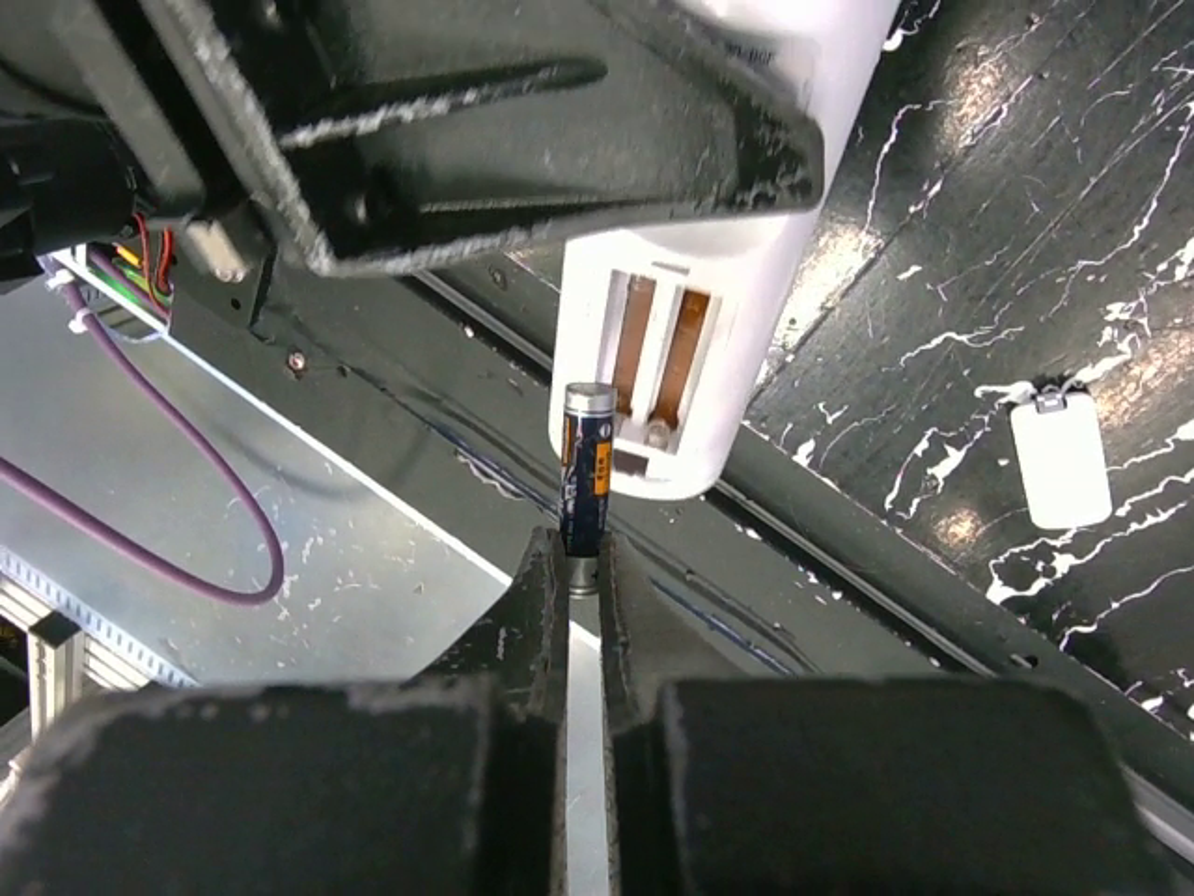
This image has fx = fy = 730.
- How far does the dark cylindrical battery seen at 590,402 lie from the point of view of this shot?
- about 13.4 cm
